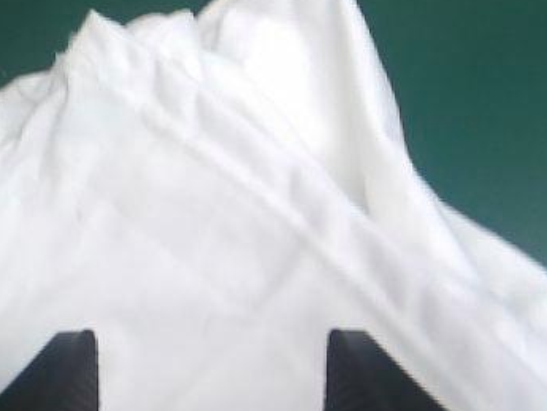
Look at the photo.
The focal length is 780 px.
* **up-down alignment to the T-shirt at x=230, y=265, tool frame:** down 62mm
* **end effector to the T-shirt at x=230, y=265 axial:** 163mm
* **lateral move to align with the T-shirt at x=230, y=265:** right 11mm
